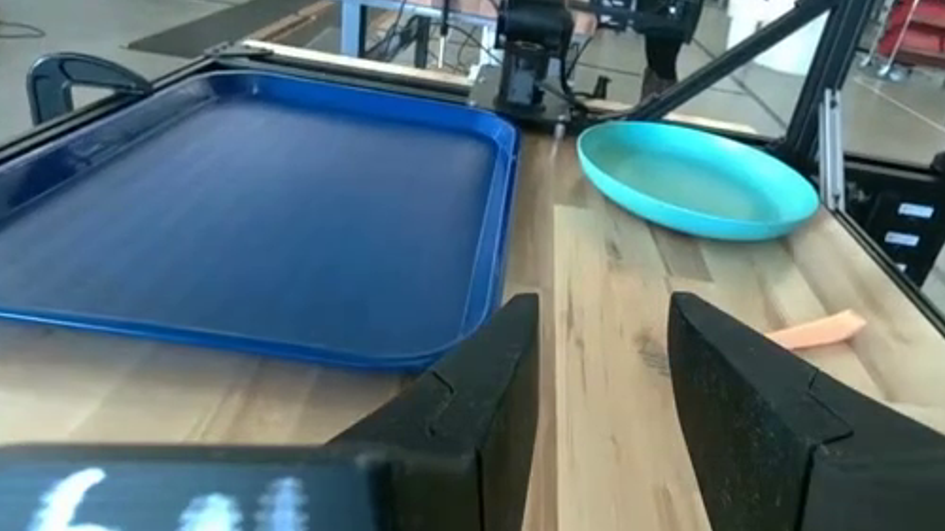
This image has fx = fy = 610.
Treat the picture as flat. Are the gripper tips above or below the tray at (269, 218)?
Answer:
Below.
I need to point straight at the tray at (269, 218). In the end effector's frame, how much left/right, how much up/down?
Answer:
230 mm left; 104 mm down.
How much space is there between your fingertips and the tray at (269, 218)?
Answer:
424 mm.
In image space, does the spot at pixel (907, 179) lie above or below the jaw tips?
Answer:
Above.
